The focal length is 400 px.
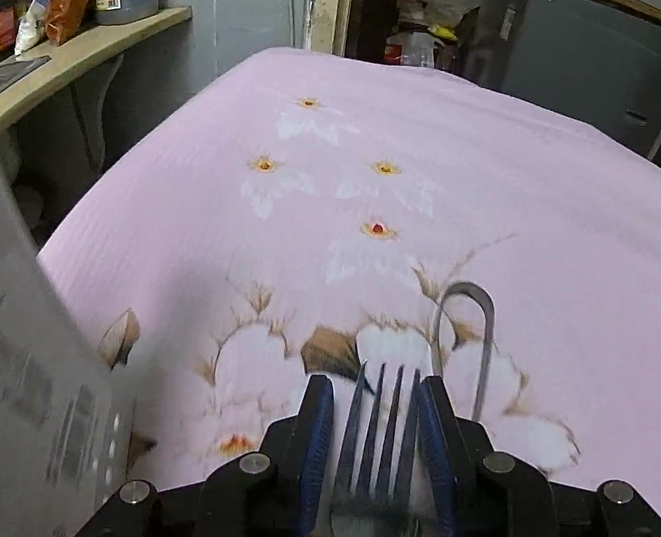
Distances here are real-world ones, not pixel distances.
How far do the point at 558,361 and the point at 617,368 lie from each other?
0.113ft

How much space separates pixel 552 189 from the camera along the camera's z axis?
0.222 m

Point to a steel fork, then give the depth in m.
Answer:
[368,527], 0.105 m

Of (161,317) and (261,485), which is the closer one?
(261,485)

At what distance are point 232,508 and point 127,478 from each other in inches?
2.91

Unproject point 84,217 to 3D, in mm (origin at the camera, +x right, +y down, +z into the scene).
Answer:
(-128, -28, 179)

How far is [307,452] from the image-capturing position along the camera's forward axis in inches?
3.32

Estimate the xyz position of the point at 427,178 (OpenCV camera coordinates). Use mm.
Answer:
(53, -50, 213)

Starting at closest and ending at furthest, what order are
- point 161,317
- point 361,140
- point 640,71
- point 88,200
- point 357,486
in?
point 357,486
point 161,317
point 88,200
point 361,140
point 640,71

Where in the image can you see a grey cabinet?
(584,55)

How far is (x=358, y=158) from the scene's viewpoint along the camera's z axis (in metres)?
0.218

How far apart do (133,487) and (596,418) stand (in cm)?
16.2

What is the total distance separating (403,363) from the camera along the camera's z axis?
5.67 inches

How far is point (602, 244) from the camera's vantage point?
7.77 inches

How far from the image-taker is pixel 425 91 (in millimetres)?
274

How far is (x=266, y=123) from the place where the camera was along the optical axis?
0.762 feet

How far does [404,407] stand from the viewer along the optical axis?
0.133 metres

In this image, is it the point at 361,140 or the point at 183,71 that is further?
the point at 183,71
